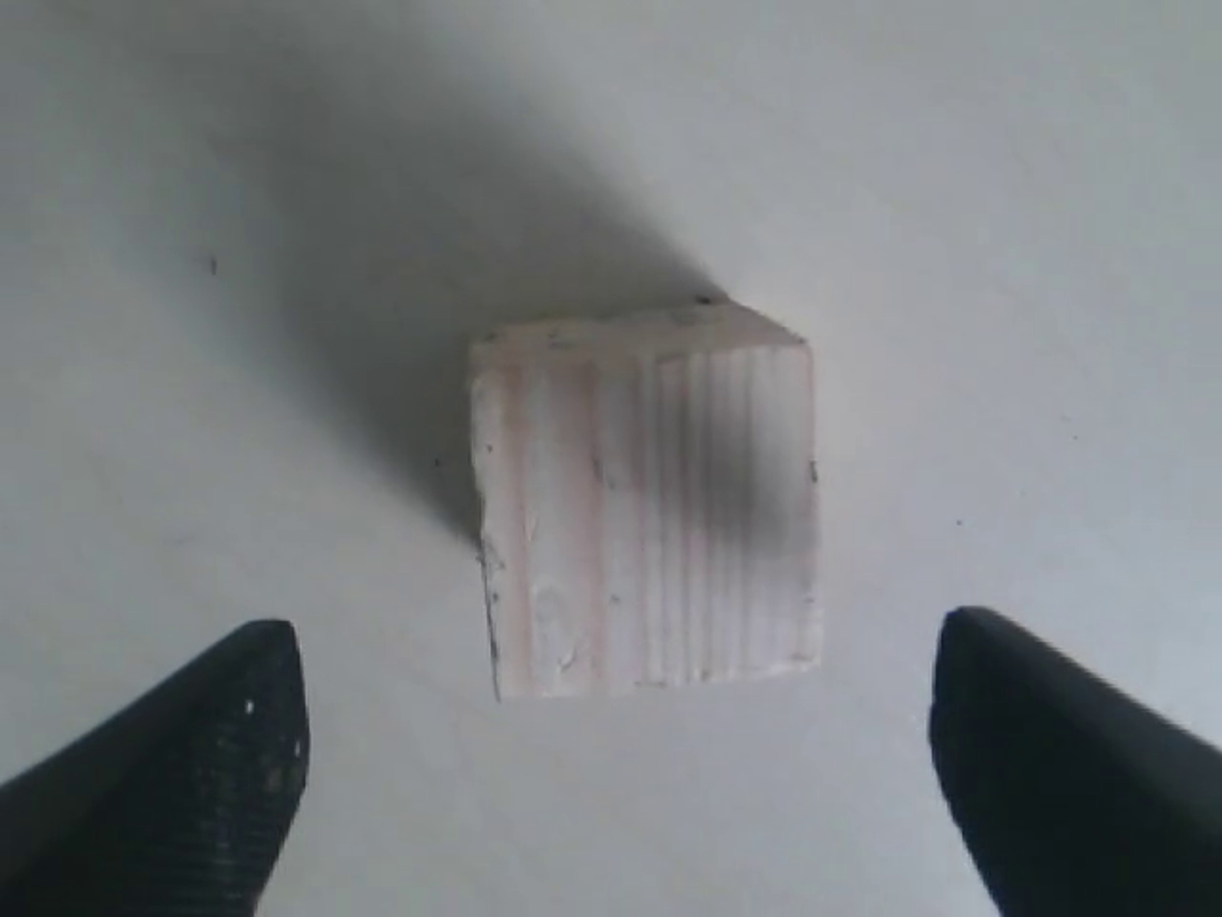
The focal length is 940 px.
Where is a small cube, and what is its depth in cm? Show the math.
Pixel: (642, 444)
Endpoints: (484, 515), (817, 485)
Size in pixels = √((817 − 484)² + (515 − 485)²) = 334 px
True size ≈ 4.7 cm
Depth = focal length × true size / size in pixels = 940 × 4.7 / 334 = 13.2 cm
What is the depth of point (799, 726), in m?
0.10
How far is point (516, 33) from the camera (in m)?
0.16
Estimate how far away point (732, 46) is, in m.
0.17
